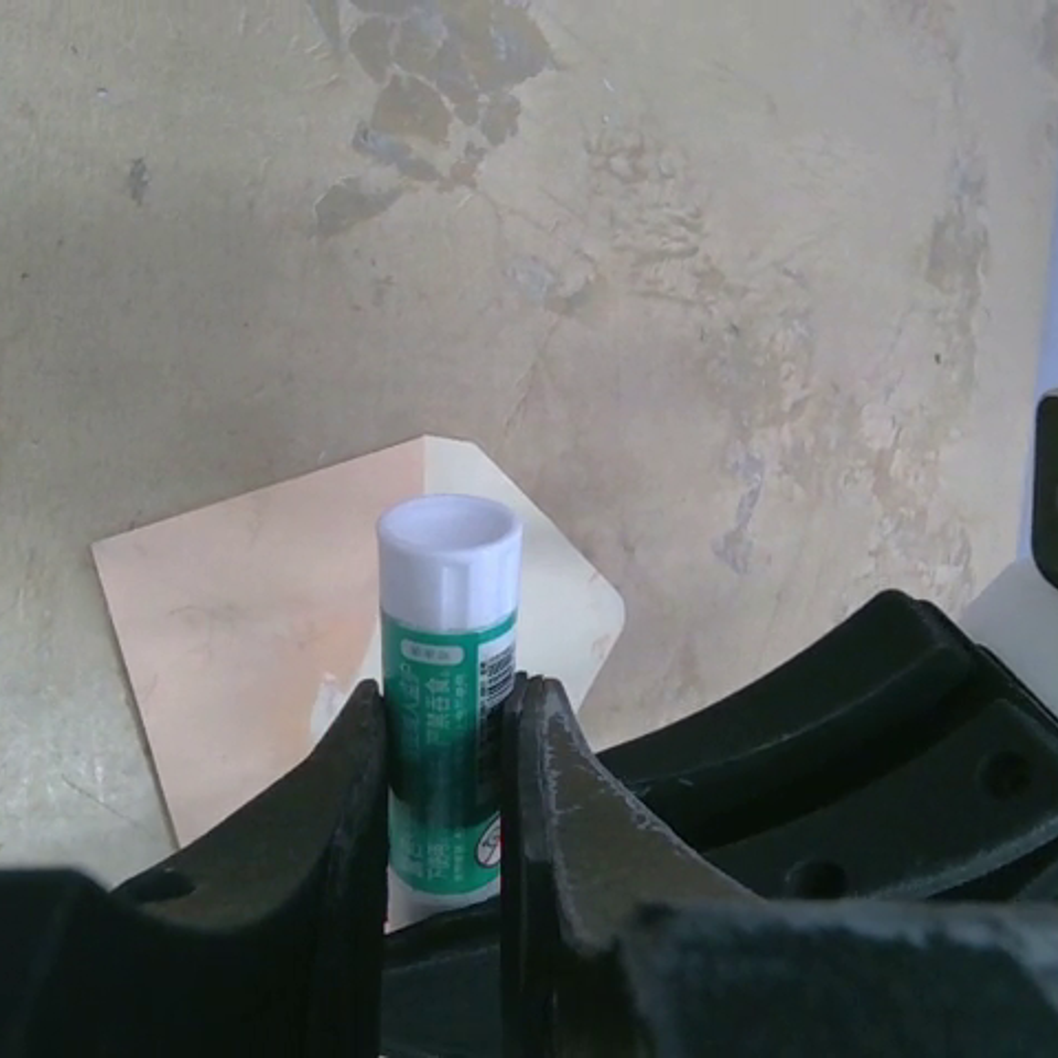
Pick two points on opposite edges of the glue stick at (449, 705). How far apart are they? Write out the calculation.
Real size: about 6.0 cm
Endpoints: (449, 497), (449, 909)
Size in the image = 909 - 497 = 412 px
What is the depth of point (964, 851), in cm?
14.0
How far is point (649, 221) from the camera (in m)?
0.377
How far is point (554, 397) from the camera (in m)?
0.356
